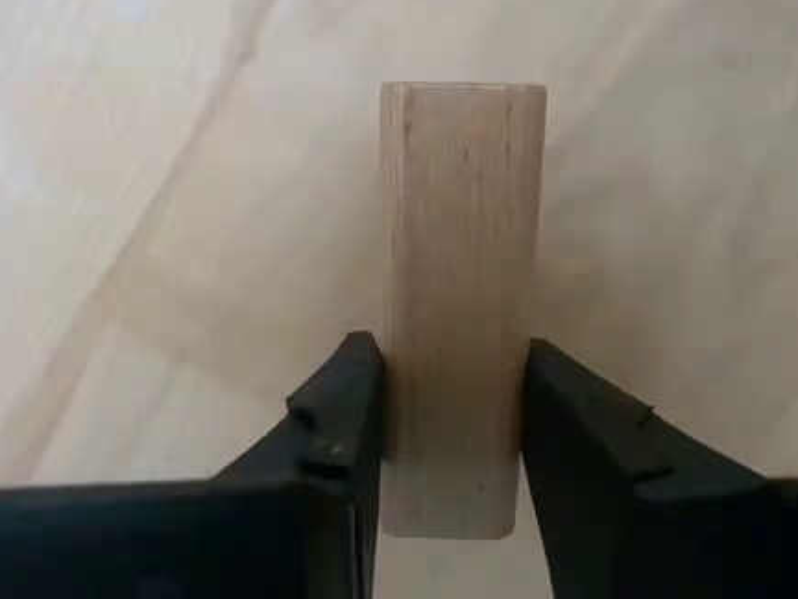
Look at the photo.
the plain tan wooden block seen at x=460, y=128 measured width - 2 cm
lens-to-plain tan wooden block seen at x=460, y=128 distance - 9 cm
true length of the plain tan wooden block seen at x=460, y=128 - 7 cm
